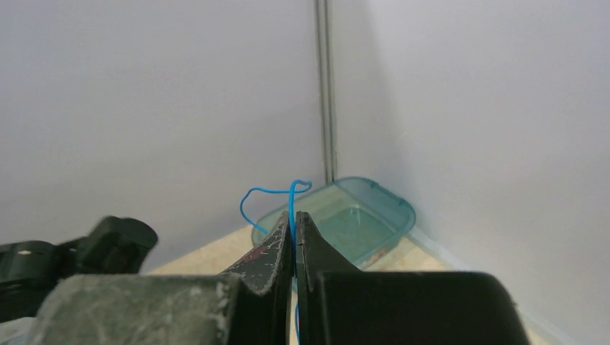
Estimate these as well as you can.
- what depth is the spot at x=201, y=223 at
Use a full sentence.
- Relative to the camera, the spot at x=201, y=223 sits at a depth of 83.1cm.
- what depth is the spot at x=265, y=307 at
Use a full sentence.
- Relative to the camera, the spot at x=265, y=307 sits at a depth of 4.6cm.
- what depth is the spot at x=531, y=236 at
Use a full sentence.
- Relative to the camera, the spot at x=531, y=236 sits at a depth of 53.7cm.
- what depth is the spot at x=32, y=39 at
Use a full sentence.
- Relative to the camera, the spot at x=32, y=39 sits at a depth of 50.2cm.
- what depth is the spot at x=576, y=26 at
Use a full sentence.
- Relative to the camera, the spot at x=576, y=26 sits at a depth of 39.2cm.
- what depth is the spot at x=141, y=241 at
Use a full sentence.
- Relative to the camera, the spot at x=141, y=241 sits at a depth of 39.5cm.
